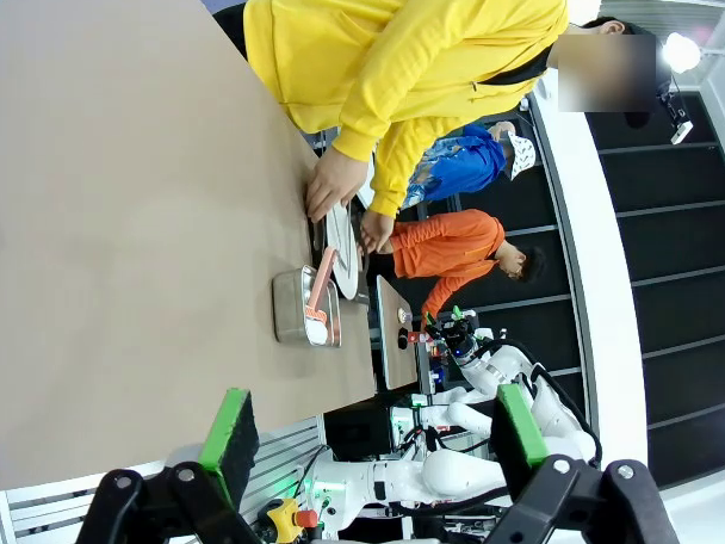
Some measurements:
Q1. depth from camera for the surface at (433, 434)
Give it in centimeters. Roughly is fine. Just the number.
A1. 213

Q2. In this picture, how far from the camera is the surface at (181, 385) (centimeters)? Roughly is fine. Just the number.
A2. 40

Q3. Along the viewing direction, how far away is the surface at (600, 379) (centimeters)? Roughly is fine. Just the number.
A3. 411

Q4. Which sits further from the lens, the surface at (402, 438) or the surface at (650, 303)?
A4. surface at (650, 303)

